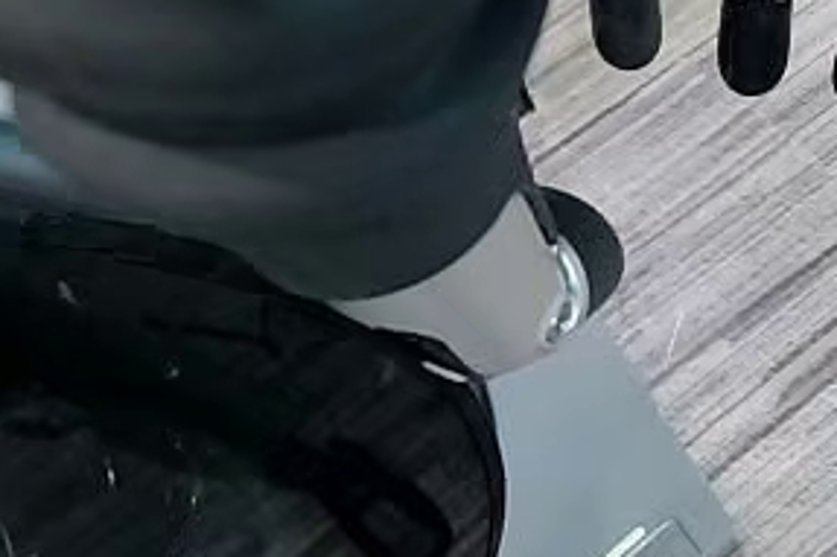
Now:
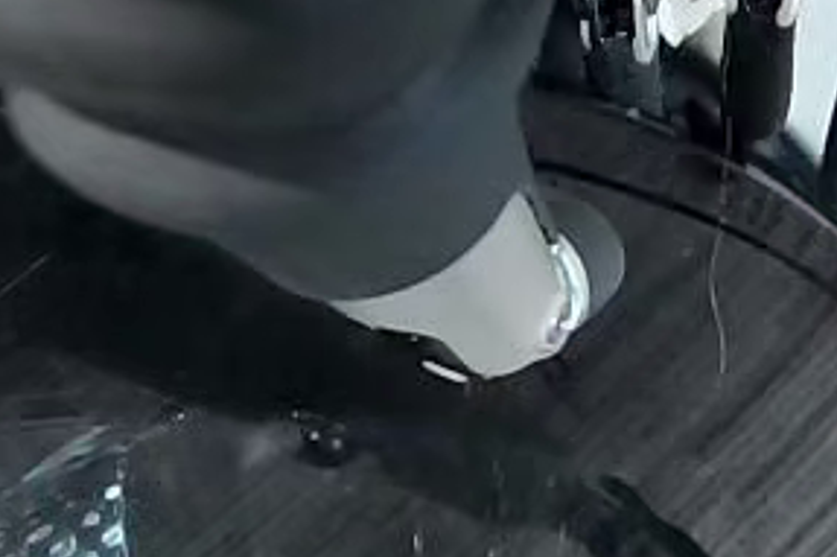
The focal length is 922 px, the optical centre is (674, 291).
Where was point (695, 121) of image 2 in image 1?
hidden
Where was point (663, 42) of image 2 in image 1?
hidden
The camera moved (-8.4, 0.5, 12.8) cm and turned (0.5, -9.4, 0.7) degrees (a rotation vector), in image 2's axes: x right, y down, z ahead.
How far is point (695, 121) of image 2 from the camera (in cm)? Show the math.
Match in image 1: hidden, so can't triangulate
Estimated depth ≈ 15.3 cm
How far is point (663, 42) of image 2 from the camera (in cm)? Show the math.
Match in image 1: hidden, so can't triangulate
Estimated depth ≈ 14.2 cm
